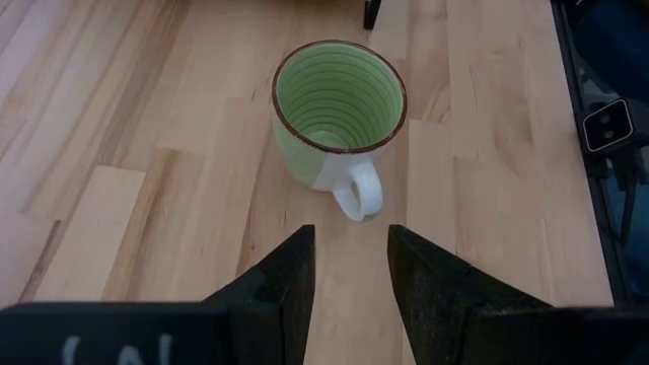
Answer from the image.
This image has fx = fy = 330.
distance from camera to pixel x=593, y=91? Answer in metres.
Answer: The depth is 0.388 metres.
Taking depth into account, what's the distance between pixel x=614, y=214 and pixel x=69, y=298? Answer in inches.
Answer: Best guess: 19.3 inches.
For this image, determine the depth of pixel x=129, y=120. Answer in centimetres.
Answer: Pixel x=129, y=120 sits about 29.7 centimetres away.
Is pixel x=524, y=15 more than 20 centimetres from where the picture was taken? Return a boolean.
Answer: true
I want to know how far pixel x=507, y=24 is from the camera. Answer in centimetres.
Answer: Roughly 41.6 centimetres.
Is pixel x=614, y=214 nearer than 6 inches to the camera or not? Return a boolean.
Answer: false
